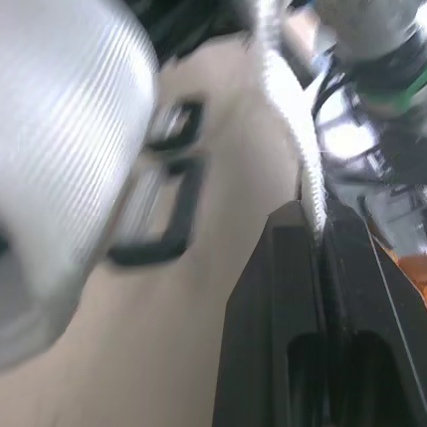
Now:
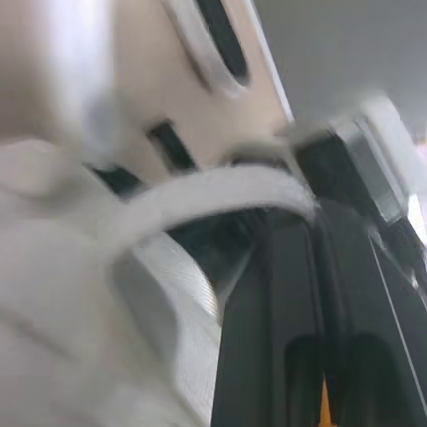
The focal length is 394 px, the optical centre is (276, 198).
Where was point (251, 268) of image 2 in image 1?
on the gripper
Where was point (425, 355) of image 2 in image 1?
on the gripper
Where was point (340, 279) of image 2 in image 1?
on the gripper
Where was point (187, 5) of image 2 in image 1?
out of view
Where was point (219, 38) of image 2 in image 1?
out of view
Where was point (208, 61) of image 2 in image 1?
out of view
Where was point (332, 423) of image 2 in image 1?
on the gripper
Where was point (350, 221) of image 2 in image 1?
on the gripper
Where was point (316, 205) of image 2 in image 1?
moved
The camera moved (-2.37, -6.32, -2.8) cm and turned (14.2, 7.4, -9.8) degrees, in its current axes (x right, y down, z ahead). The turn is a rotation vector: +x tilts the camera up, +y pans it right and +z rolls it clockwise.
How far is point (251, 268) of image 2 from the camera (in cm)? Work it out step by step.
Match in image 1: it moves with the camera, so can't triangulate
Depth ≈ 7.0 cm
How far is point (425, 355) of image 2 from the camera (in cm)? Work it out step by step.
Match in image 1: it moves with the camera, so can't triangulate
Depth ≈ 5.8 cm
